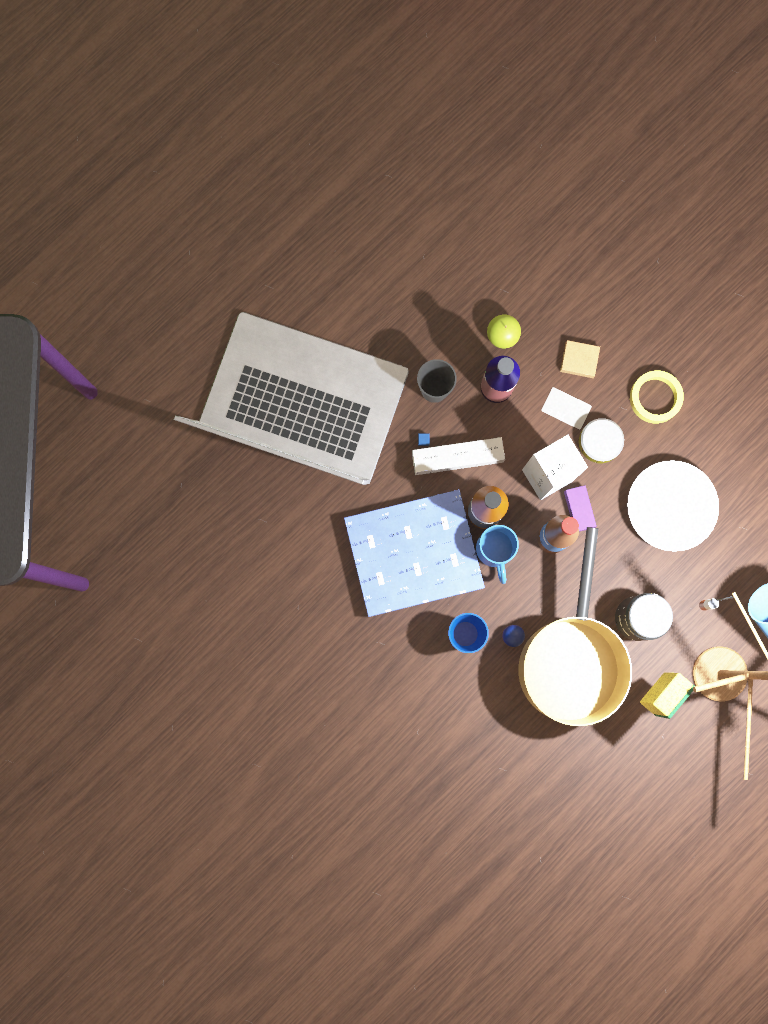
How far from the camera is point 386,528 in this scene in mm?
2406

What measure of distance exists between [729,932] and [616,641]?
592mm

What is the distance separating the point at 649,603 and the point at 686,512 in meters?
0.246

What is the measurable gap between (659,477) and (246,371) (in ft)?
2.750

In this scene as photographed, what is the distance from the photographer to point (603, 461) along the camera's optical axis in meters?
2.422

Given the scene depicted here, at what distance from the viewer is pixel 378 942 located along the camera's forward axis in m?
2.340

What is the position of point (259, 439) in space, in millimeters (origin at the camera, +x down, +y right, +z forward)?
(-142, -244, 2442)

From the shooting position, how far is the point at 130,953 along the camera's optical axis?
2.336 meters

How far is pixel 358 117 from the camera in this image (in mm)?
2534

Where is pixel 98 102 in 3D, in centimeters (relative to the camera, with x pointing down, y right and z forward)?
(-83.5, -58.2, 253.5)

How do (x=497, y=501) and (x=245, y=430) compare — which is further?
(x=245, y=430)

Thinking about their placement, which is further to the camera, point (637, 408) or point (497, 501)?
point (637, 408)

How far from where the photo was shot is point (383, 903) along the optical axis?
234.9 centimetres

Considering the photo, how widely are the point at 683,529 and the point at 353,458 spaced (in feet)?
2.166

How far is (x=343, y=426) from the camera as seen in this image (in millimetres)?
2445

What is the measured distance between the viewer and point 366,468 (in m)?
2.436
